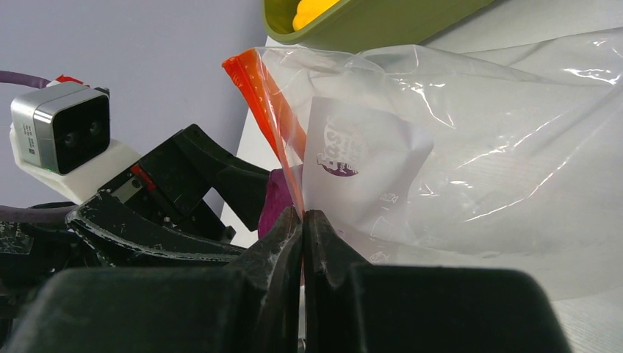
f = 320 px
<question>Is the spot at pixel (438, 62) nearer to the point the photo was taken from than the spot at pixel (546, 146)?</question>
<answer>no</answer>
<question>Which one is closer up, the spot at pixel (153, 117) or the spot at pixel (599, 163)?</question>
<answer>the spot at pixel (599, 163)</answer>
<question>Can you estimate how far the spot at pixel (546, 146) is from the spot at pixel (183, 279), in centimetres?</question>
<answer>34.4 centimeters</answer>
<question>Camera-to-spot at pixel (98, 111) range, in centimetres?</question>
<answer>20.0 centimeters</answer>
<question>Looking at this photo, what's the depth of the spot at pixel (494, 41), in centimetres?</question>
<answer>37.0 centimeters</answer>
